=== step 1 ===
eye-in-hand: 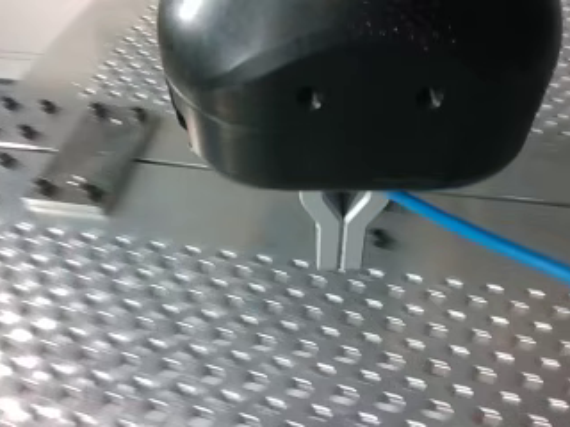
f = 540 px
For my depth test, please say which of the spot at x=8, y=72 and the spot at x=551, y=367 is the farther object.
spot at x=8, y=72

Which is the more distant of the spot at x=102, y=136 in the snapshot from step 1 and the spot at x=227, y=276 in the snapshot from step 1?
spot at x=102, y=136 in the snapshot from step 1

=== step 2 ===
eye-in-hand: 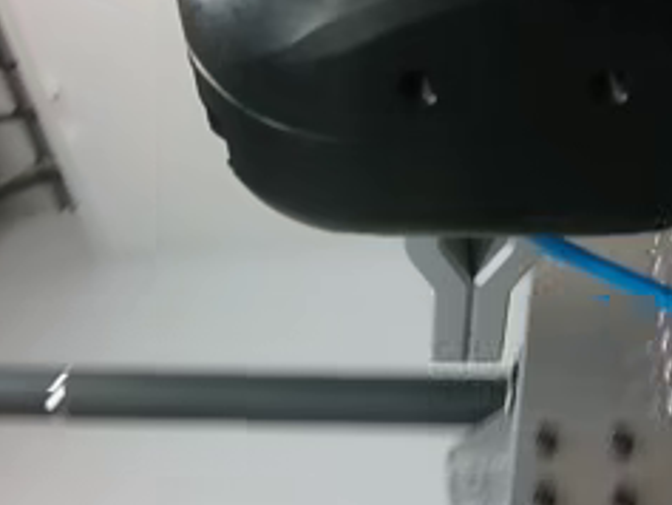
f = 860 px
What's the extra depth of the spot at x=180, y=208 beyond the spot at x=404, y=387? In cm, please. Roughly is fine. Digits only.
136

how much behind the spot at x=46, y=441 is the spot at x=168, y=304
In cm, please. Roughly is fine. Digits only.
26

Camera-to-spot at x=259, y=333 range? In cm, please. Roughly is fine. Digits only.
161

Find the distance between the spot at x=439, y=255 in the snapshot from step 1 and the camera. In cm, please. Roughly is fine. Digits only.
29

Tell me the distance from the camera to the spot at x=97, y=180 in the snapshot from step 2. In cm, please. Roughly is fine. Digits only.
180

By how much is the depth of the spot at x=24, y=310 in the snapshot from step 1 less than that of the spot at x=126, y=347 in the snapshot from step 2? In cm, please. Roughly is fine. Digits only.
137

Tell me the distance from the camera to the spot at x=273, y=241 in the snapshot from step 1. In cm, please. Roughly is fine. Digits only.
30

